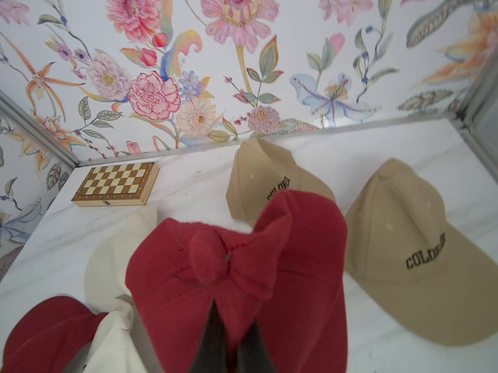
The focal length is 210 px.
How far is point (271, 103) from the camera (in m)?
0.56
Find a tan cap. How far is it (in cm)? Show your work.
Pixel: (429, 276)
Opposite edges: (379, 304), (457, 231)
Size in pixels = √((457 − 379)² + (304 − 231)²) = 107 px
True size ≈ 17.2 cm
Depth = focal length × true size / size in pixels = 210 × 17.2 / 107 = 33.8 cm
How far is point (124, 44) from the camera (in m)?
0.48
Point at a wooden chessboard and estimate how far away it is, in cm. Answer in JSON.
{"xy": [119, 184], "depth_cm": 59.6}
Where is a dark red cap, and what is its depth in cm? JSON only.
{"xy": [54, 330], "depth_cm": 36.0}
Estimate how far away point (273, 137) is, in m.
0.62
